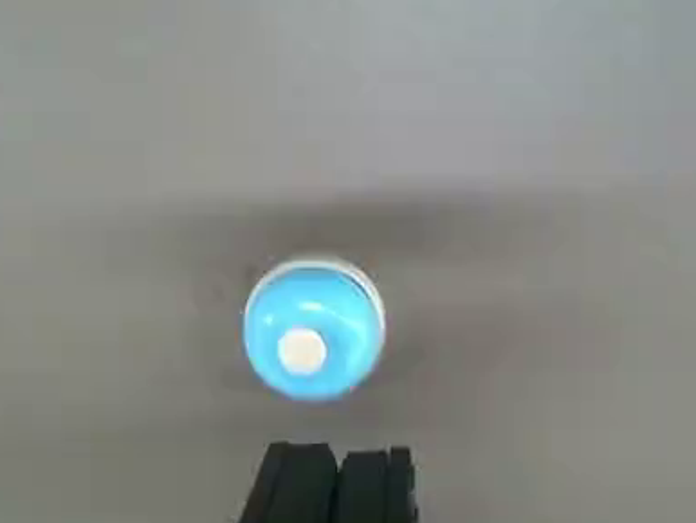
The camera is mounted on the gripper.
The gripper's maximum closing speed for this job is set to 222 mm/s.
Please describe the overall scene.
A shiny, rounded blue object with a white spot on it and a pale rim rests on a plain greyish surface. The dark tips of a gripper enter the view from the bottom edge. The image is somewhat blurry, and no other distinct objects are visible.
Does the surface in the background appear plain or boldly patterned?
It appears plain, with only soft, blurry variations in shade.
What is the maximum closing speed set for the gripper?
222 mm/s
Estimate depth: the blue bell seen at <312, 330>. Reply in plain English.
The photo places the blue bell seen at <312, 330> at a depth of 28.7 centimetres.
Tell me the distance from the viewpoint to pixel <449, 29>. Reply in plain English.
Pixel <449, 29> appears at a camera distance of 29.2 centimetres.
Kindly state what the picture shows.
The picture shows a round blue object with a white spot on a grey surface, in front of the dark fingers of a gripper.
